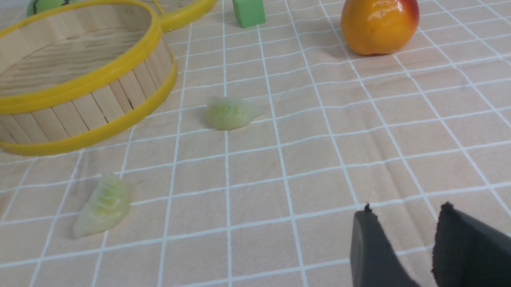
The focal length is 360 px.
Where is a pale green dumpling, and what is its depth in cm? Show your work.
Position in the image: (231, 113)
Edges: (206, 113), (261, 115)
Size in the image = sqrt((261 - 206)^2 + (115 - 113)^2) = 55 px
Actual size ≈ 5.4 cm
Depth = focal length * actual size / size in the image = 360 * 5.4 / 55 = 35.3 cm
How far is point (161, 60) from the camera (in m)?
0.395
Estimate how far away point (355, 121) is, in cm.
33.2
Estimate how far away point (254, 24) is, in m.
0.503
